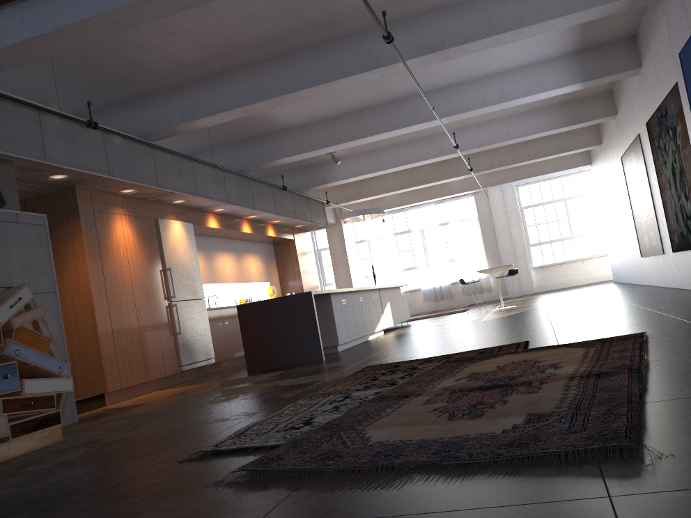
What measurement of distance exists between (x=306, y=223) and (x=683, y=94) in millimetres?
8800

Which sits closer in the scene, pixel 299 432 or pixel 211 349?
pixel 299 432

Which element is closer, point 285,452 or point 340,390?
point 285,452

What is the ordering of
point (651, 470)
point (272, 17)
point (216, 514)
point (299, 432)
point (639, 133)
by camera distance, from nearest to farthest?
point (651, 470) < point (216, 514) < point (299, 432) < point (272, 17) < point (639, 133)

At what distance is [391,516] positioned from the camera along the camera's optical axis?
6.05 ft

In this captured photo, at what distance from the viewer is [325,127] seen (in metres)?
10.9

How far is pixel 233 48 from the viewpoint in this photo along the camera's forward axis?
755cm

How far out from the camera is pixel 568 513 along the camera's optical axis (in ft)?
5.27

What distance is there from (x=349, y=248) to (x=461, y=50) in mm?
12762

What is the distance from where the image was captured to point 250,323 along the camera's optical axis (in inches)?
341

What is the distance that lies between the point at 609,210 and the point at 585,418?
14.8 m

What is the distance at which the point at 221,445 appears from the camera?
3.37m

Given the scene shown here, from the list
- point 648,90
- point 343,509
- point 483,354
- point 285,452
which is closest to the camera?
point 343,509

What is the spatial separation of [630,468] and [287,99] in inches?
278

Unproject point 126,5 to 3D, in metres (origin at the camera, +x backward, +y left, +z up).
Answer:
(-5.29, 1.83, 2.12)

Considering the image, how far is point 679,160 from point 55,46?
760 cm

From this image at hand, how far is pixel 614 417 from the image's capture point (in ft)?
7.75

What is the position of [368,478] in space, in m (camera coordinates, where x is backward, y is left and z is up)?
(-2.29, -0.09, -0.82)

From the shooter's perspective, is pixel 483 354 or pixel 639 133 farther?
pixel 639 133

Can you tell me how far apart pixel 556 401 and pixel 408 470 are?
3.21ft

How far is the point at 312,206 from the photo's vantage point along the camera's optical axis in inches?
573

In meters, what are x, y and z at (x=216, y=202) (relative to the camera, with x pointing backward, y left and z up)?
(-10.19, 2.09, 0.91)

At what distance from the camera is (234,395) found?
6042mm
